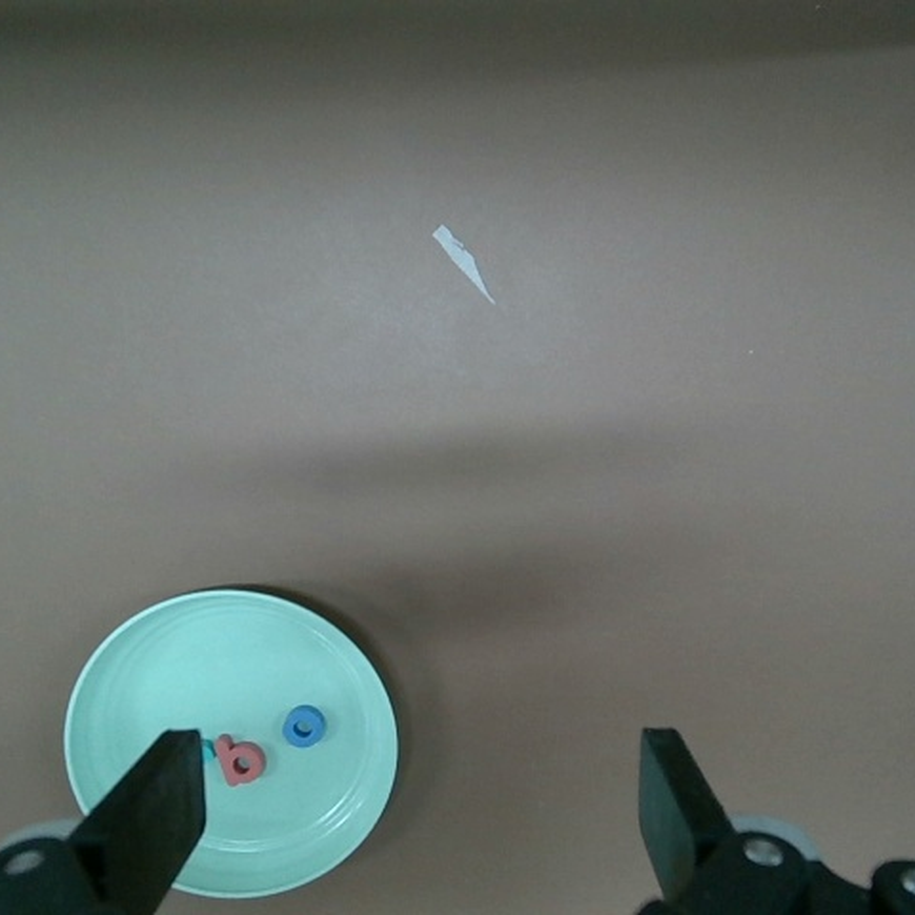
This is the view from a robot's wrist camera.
the green plate near 143,649 less than 54 cm from the end effector fingertips
A. No
B. Yes
Answer:
B
